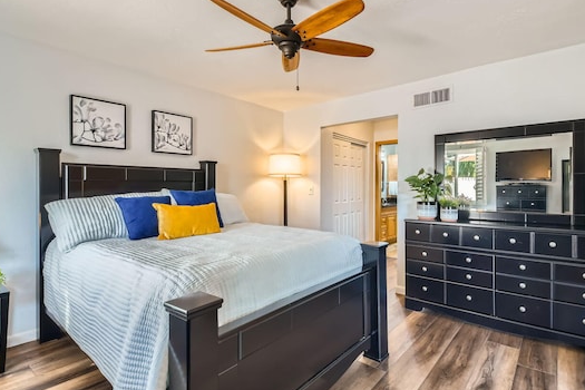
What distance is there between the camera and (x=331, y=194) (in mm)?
4896

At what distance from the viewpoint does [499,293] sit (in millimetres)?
2736

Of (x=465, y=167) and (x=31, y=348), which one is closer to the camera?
(x=31, y=348)

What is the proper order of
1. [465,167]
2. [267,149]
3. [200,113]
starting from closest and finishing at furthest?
[465,167], [200,113], [267,149]

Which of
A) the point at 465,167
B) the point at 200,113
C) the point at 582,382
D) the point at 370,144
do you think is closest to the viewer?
the point at 582,382

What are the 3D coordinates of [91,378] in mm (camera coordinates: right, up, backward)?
(-1270, -1163, -2209)

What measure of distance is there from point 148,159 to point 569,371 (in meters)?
3.89

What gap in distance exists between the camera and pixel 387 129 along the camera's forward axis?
5566 millimetres

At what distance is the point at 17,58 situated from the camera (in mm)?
2685

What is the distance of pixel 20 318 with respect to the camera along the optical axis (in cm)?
276

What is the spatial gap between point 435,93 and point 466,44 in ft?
2.75

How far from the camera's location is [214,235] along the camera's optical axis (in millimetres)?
2681

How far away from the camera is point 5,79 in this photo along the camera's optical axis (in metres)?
2.64

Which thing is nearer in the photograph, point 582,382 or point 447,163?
point 582,382

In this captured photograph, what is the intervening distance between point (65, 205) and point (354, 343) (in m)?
2.29

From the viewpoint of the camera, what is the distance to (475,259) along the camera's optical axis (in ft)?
9.38

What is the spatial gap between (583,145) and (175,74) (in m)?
3.77

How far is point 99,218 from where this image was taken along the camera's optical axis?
2.57m

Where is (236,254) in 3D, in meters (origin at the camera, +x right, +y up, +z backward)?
(-0.31, -0.33, -1.89)

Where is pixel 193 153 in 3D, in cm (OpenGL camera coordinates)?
(-113, 48, -385)

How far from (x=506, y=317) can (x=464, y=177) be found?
1.32 meters

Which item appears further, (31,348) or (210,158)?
(210,158)

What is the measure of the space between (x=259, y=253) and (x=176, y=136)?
2293 mm
